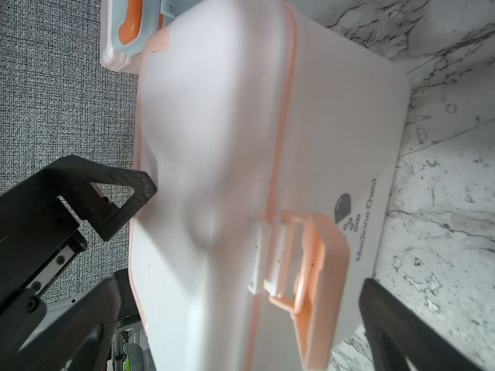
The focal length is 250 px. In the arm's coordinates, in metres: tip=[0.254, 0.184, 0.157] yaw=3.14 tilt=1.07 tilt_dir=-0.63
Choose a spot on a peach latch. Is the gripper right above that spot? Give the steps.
Peach latch: at (314, 305)
Spot straight below the gripper: (277, 284)
Offset right in the image ≈ 0.018 m
Offset up in the image ≈ -0.001 m
Image right, in the arm's axes = (cos(yaw), sin(yaw)) = (cos(3.14), sin(3.14)) = (-1.000, 0.002)
Image up, in the arm's axes = (-sin(yaw), cos(yaw)) = (-0.002, -1.000)
Move = offset right × image right + offset up × image up = 0.018 × (-1.000, 0.002) + (-0.001) × (-0.002, -1.000) = (-0.018, 0.001) m
Target = tip + move = (0.254, 0.184) + (-0.018, 0.001) = (0.236, 0.185) m
Length of the move = √((-0.018)² + 0.001²) = 0.018 m
Lined up (within 0.02 m)? 0.018 < 0.02, so yes
